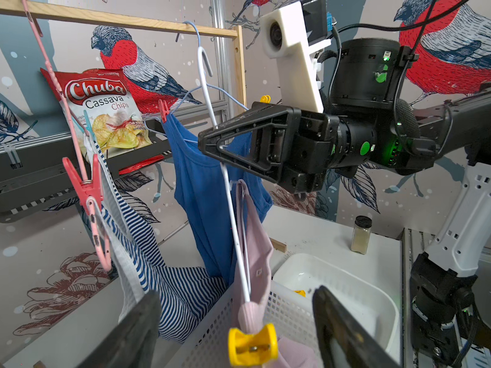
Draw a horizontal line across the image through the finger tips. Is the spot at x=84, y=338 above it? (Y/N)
N
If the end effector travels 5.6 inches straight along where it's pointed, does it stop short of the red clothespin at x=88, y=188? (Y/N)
N
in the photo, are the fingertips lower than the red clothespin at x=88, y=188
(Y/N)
Y
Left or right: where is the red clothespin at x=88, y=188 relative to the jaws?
left
